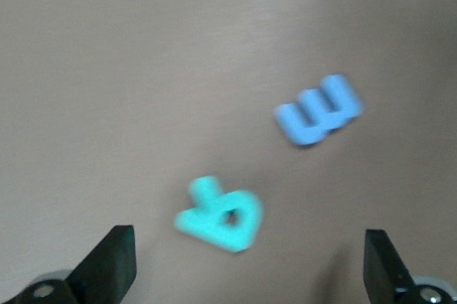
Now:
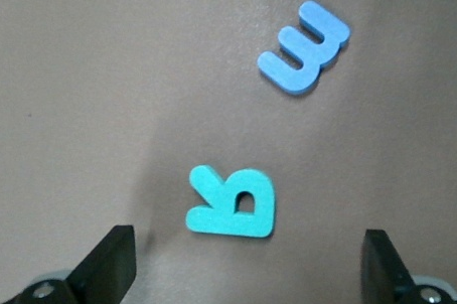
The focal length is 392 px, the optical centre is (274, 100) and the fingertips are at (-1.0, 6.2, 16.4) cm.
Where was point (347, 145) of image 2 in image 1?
[339, 186]
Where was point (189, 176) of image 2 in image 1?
[188, 185]
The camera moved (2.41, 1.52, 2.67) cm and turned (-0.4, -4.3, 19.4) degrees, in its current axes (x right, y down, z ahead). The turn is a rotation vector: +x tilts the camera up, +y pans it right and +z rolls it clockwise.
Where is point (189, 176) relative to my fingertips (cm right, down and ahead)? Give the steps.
Match in image 1: (188, 185)
Lens distortion: small
Without the rotation = (188, 185) rotated by (0.4, 4.3, -19.4) degrees = (250, 200)
Parallax in x = 250 - 189 = 61 px
Pixels from centre = 250 - 274 = -24 px
Depth = (focal length * move right - pixels from centre * move ahead) / parallax = (392 * 2.41 - (-24) * 2.67) / 61 = (944.72 - (-64.08)) / 61 = 1008.8 / 61 = 16.5 cm
Right of the camera = (x - centre x) * depth / focal length = (189 - 274) * 16.5 / 392 = -3.6 cm
Down from the camera = (y - centre y) * depth / focal length = (176 - 100) * 16.5 / 392 = 3.2 cm
From the fingertips = (right, down, depth) - fingertips = (-3.6, 3.2, 16.5) - (-1.0, 6.2, 16.4) = (-2.6, -3.0, 0.1) cm
Would closing now pinch that exact spot? no
